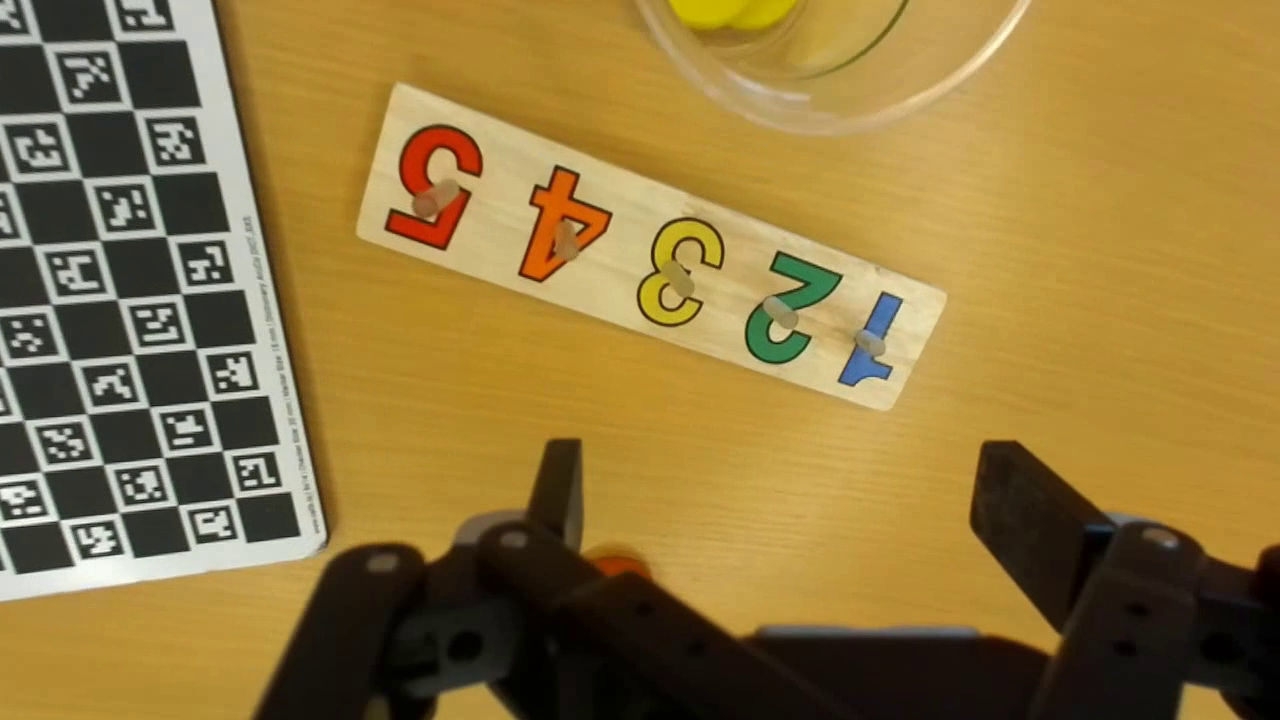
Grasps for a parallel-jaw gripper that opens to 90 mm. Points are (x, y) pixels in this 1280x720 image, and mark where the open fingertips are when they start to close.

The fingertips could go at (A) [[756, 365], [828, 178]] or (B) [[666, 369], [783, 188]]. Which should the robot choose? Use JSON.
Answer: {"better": "B", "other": "off_balance"}

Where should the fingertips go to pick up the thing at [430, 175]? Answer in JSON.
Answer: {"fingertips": [[631, 352], [705, 165]]}

